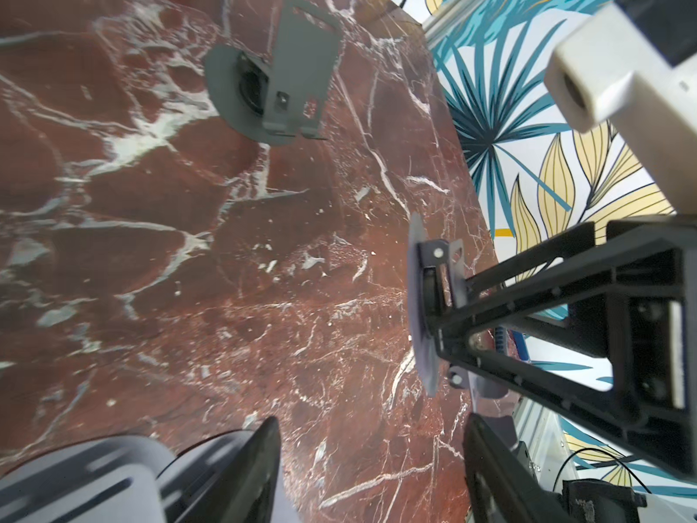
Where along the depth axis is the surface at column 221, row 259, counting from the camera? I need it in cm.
21.5 centimetres
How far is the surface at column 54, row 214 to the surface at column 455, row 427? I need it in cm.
40.1 centimetres
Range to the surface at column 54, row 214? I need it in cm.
16.5 centimetres
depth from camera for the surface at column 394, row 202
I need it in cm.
37.7 centimetres
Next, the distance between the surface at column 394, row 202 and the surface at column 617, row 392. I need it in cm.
31.2 centimetres
